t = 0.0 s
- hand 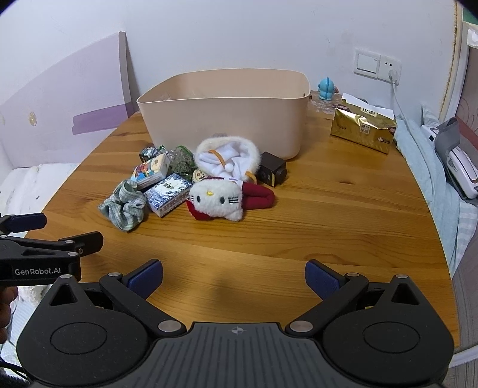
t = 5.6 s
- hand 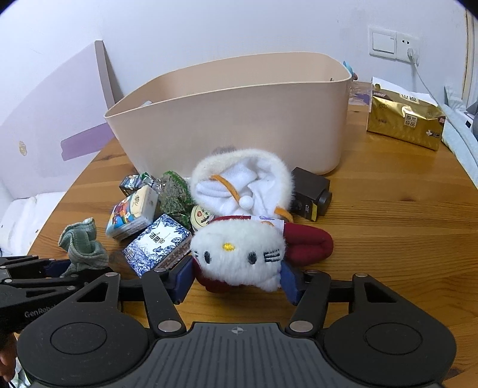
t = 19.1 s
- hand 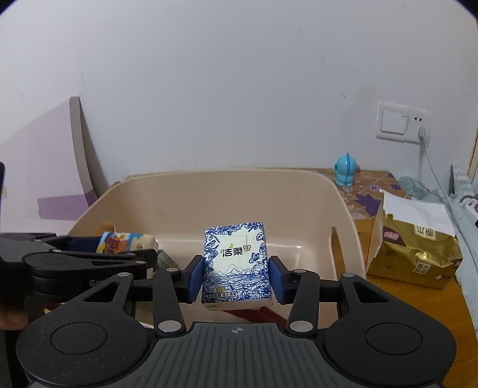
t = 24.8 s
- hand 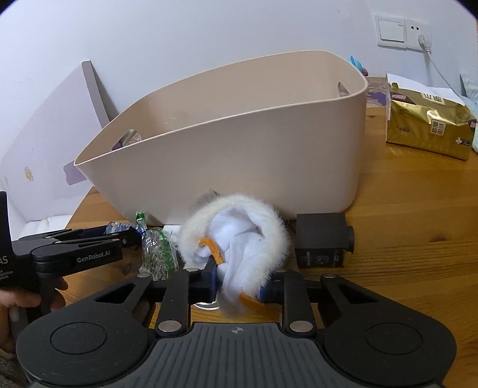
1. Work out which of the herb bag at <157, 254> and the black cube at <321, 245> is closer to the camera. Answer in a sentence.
The herb bag at <157, 254> and the black cube at <321, 245> differ in depth, and the closer of them is the black cube.
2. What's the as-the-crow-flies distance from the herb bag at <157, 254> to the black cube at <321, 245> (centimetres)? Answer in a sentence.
The straight-line distance between the herb bag at <157, 254> and the black cube at <321, 245> is 13.3 cm.
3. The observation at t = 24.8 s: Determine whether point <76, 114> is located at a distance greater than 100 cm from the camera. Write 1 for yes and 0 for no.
0
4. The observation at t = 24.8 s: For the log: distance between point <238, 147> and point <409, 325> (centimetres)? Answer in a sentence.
The real-world distance between point <238, 147> and point <409, 325> is approximately 13.0 cm.
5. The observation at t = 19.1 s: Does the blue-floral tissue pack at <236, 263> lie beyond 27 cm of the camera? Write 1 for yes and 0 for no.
0
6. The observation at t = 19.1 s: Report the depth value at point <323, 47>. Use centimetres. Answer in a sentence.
The camera depth at point <323, 47> is 34.9 cm.
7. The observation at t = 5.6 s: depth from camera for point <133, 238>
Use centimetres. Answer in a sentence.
The range from the camera to point <133, 238> is 24.1 cm.
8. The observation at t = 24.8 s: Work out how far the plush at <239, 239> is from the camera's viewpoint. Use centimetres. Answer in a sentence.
The plush at <239, 239> appears at a camera distance of 12.4 cm.
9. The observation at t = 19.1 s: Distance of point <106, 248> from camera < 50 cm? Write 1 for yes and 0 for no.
1
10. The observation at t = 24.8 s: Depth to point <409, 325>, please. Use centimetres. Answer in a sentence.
Along the camera's viewing axis, point <409, 325> is 4.7 cm out.
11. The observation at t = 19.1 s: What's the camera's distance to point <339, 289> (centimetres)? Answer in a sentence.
By my estimate, point <339, 289> is 8.5 cm from the camera.
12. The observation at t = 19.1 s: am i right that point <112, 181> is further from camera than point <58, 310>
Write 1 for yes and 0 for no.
1
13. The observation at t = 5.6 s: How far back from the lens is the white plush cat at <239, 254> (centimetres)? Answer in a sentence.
By my estimate, the white plush cat at <239, 254> is 12.5 cm from the camera.
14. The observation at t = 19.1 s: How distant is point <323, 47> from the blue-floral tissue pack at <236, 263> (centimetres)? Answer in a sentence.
Measured point to point, the blue-floral tissue pack at <236, 263> and point <323, 47> are 46.6 cm apart.
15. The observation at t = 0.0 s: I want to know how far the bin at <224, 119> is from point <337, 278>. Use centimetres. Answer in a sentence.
The bin at <224, 119> and point <337, 278> sit about 28.3 cm from each other.
